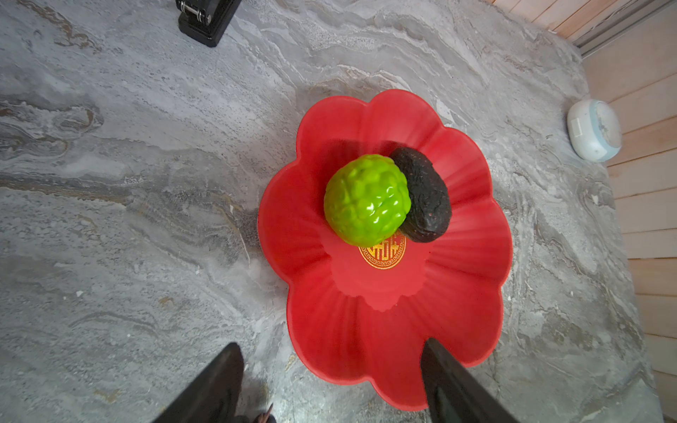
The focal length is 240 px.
Is a rightward move in the image the correct choice for getting from the green fruit seen at [367, 203] to the stapler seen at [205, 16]?
no
Where should a robot be, right or left of the stapler, to pull it away from the side edge of the picture it's nearest?
right
